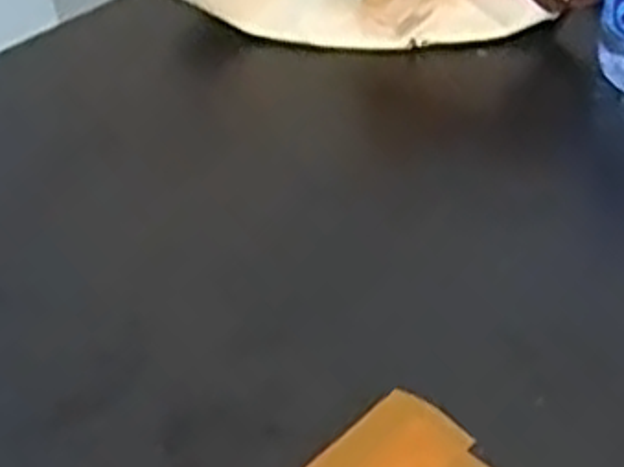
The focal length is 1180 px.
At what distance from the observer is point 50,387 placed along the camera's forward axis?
0.504m

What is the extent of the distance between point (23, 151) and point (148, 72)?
86 millimetres

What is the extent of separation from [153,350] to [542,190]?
227 mm

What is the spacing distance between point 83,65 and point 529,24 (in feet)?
0.838

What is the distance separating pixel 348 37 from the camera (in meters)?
0.689

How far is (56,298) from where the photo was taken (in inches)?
22.09

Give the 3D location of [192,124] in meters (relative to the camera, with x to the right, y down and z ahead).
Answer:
(-0.063, -0.059, 0.642)

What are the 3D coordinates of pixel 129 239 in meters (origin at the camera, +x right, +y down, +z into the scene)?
(-0.087, 0.003, 0.582)

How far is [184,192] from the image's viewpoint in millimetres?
604

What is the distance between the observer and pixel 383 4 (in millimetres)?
674

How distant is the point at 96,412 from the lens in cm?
49.4

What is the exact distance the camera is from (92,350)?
52.1cm

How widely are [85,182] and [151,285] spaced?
8.3 cm

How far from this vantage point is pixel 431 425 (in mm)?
474

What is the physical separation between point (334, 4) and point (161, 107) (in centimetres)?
11.9

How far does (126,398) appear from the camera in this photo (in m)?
0.499

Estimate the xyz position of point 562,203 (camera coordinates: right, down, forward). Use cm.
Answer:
(13.1, -1.6, 60.9)
